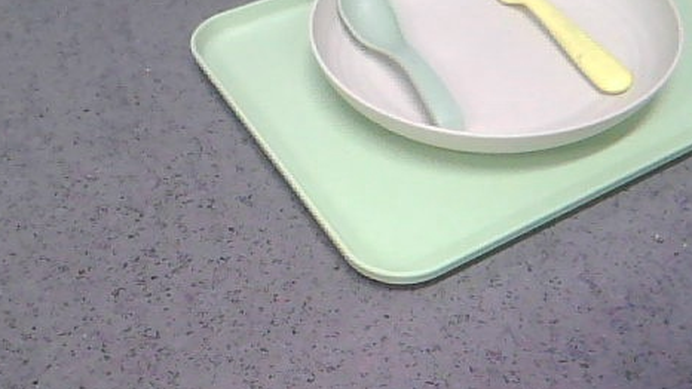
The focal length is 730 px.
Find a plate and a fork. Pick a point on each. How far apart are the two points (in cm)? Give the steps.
Plate: pixel (524, 100), depth ≈ 43.8 cm
Fork: pixel (551, 18), depth ≈ 47.9 cm
Offset across the image ≈ 6.9 cm
Depth offset = 47.9 - 43.8 = 4.1 cm
Total distance = sqrt(offset across the image^2 + depth offset^2) = sqrt(6.9^2 + 4.1^2) = 8.0 cm
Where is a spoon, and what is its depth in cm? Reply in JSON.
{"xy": [367, 14], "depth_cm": 47.4}
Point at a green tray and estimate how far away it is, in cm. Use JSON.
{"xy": [410, 208], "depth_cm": 39.0}
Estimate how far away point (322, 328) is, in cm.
34.8
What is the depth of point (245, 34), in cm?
49.6
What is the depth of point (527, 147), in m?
0.389
